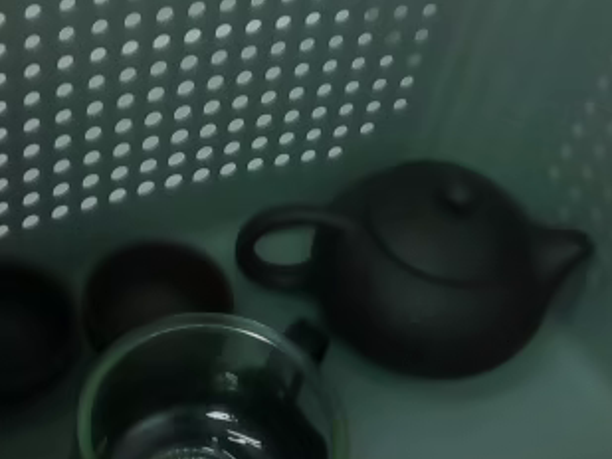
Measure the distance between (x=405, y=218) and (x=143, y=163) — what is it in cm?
8.7

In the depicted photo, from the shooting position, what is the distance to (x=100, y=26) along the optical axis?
1.097ft

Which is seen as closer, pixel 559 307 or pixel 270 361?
pixel 270 361

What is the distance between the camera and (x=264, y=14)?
36.1 centimetres

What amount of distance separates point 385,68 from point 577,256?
90mm

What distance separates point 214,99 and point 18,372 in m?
0.104

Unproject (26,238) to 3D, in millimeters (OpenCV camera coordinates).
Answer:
(-89, 3, 382)

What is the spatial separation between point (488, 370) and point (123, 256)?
0.127 m

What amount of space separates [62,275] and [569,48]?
18.1cm

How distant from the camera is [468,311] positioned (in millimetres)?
380

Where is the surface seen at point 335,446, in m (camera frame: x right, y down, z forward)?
(0.008, 0.058, 0.322)

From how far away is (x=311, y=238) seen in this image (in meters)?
0.425

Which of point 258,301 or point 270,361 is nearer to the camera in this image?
point 270,361

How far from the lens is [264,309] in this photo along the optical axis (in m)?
0.412

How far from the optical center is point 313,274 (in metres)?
0.408

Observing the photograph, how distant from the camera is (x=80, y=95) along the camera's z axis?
0.350m

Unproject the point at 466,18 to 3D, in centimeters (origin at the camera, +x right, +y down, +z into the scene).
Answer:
(5.3, -7.0, 39.6)

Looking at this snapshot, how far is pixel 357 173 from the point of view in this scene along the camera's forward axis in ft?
1.434

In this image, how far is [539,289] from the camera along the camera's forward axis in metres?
0.394

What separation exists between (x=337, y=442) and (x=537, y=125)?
148mm
